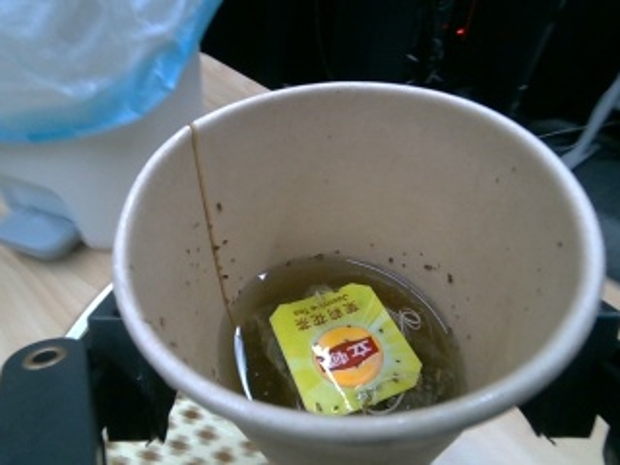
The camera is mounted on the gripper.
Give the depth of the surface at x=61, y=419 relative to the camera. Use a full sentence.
The surface at x=61, y=419 is at a depth of 5.3 cm.
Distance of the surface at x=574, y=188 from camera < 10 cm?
yes
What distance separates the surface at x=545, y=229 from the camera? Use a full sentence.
The range from the camera to the surface at x=545, y=229 is 7.9 cm.
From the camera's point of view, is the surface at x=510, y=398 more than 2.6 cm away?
yes
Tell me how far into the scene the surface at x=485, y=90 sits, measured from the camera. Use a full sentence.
Seen from the camera, the surface at x=485, y=90 lies at a depth of 185.2 cm.
